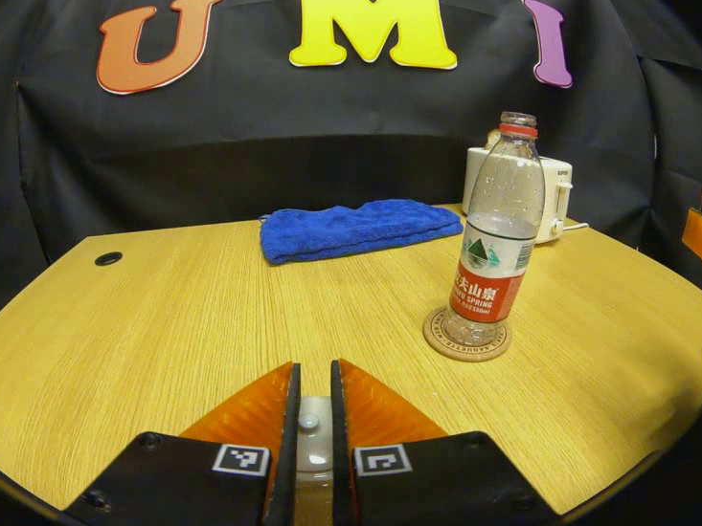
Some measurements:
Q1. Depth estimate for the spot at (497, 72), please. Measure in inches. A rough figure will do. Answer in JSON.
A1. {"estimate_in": 20}

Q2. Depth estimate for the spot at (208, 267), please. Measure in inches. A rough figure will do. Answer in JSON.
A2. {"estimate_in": 16}

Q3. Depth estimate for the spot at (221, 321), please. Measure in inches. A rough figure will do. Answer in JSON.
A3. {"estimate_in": 12}

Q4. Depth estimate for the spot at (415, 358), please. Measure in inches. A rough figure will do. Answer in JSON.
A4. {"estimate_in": 10}

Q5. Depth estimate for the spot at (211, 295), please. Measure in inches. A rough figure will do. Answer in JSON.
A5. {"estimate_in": 14}

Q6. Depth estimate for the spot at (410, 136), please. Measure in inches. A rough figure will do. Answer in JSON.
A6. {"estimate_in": 22}

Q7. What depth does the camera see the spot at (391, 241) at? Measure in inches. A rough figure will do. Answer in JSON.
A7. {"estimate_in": 19}

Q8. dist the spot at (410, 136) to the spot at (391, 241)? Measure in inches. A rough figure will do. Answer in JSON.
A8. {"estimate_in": 10}

